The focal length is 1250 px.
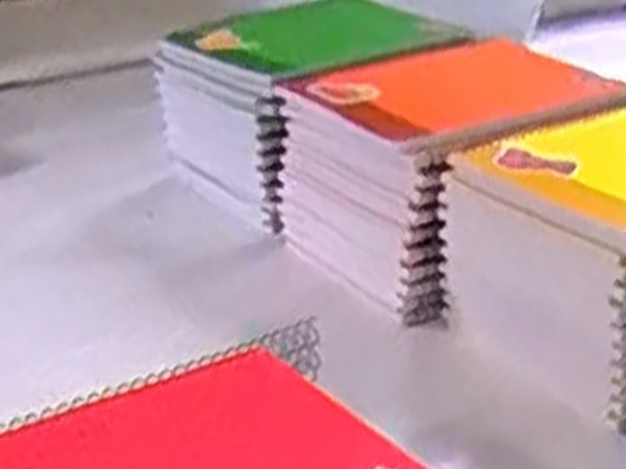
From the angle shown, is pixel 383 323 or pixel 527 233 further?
pixel 383 323

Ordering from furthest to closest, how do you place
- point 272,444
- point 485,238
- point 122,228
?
point 122,228 → point 485,238 → point 272,444

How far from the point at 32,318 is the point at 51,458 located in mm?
535

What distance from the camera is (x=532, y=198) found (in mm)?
693

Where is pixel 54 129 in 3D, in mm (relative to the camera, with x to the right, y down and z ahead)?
(-225, -92, 1096)

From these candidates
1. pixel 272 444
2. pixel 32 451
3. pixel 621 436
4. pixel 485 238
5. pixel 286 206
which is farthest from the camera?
pixel 286 206

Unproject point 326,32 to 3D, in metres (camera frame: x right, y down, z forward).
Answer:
(0.010, -0.154, 0.957)

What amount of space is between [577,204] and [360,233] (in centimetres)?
19.1

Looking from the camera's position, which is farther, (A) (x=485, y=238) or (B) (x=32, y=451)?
(A) (x=485, y=238)

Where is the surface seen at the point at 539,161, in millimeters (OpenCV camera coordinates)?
(127, -41, 698)

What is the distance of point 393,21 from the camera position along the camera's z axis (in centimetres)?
98.2

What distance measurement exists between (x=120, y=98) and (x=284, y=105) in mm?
346

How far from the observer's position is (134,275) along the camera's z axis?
1.007 m

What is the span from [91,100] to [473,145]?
0.505 m

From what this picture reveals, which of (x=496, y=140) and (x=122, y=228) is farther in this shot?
(x=122, y=228)

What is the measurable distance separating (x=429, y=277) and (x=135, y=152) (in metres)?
0.445

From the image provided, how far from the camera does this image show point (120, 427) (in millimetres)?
500

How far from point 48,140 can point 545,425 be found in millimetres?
576

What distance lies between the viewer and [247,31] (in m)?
0.946

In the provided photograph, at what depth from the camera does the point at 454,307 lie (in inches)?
29.71

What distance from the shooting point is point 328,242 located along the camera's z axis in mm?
858

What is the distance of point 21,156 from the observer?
105.7 centimetres

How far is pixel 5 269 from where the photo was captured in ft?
3.213
